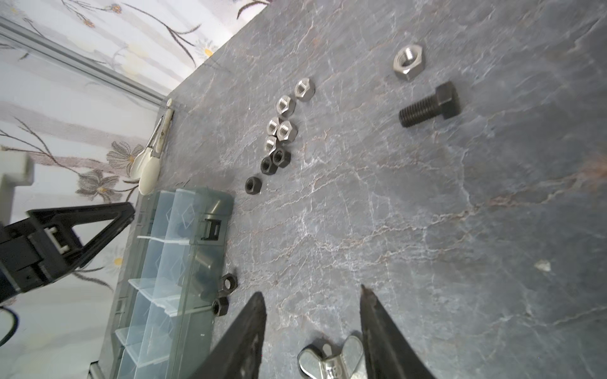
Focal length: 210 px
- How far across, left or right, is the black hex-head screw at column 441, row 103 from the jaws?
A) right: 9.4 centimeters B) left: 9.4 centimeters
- A
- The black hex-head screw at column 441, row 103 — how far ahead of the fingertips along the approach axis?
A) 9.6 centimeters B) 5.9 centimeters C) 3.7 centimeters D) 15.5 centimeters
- A
